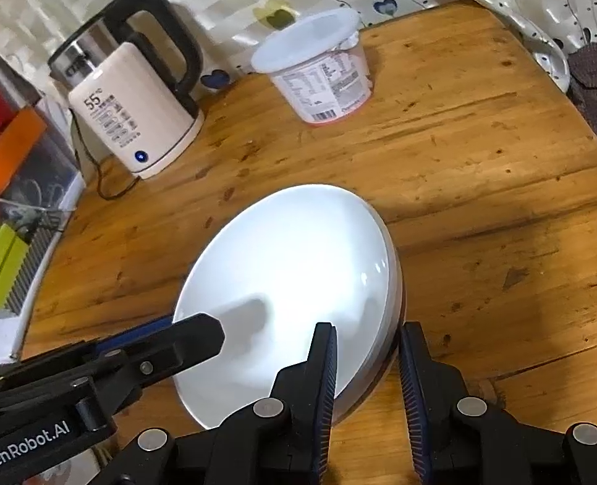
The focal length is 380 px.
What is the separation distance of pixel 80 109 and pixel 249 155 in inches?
10.54

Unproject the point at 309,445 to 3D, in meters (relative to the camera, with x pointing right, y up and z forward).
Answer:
(0.001, -0.042, 0.071)

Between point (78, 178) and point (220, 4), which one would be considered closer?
point (220, 4)

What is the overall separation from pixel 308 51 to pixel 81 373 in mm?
301

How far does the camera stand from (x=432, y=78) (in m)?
0.347

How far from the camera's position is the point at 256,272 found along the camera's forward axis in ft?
0.607

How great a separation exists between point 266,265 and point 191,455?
119mm

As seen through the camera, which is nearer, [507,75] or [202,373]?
[202,373]

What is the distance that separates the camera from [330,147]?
1.168 feet

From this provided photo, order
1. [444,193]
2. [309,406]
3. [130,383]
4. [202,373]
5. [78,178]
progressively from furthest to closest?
[78,178]
[444,193]
[202,373]
[130,383]
[309,406]

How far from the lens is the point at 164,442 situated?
70 millimetres

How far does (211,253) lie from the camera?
7.37 inches

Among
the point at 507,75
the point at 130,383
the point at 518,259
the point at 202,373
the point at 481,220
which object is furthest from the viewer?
the point at 507,75

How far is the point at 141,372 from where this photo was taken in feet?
0.424

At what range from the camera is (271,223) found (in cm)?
18.3

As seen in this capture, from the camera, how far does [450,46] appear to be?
373 mm

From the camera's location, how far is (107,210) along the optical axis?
0.550 metres

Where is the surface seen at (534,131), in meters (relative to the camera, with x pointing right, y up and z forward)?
(0.183, 0.089, 0.249)

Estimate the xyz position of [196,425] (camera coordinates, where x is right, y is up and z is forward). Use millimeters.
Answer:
(-80, -134, 253)

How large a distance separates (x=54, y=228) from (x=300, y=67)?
0.627 m

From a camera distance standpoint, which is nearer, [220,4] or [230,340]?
[230,340]

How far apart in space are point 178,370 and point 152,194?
396mm

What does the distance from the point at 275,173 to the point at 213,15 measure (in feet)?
1.034
